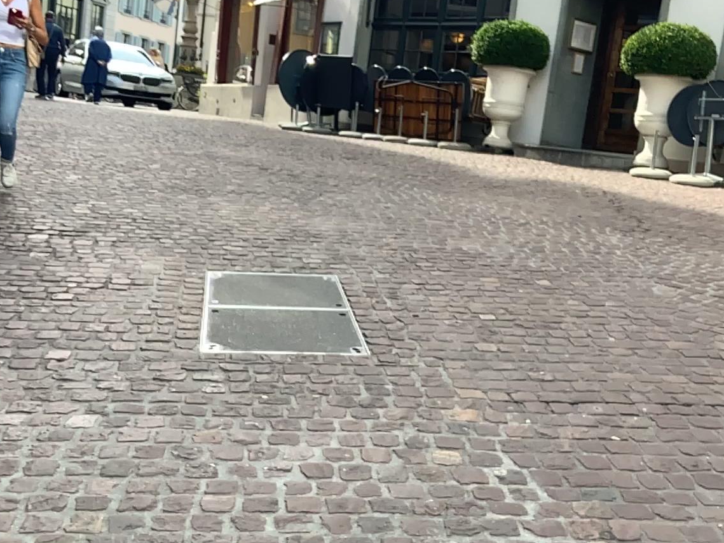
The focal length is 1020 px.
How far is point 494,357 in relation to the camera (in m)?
4.08

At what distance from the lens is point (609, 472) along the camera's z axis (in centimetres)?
304

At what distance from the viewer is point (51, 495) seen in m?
2.67

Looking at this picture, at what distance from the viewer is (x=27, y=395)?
3.33 m

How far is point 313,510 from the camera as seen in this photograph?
2.67 meters

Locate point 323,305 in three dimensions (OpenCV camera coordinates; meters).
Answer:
(-0.18, 0.15, 4.63)

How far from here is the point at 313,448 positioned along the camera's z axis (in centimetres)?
306

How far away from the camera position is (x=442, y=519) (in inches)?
105

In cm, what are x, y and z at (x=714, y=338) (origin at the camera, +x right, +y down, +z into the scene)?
(160, 31, 455)

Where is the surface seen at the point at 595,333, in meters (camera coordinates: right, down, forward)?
(1.04, 0.28, 4.50)

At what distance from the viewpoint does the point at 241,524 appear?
2.57 meters

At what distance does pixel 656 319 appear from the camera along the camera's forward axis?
479 centimetres
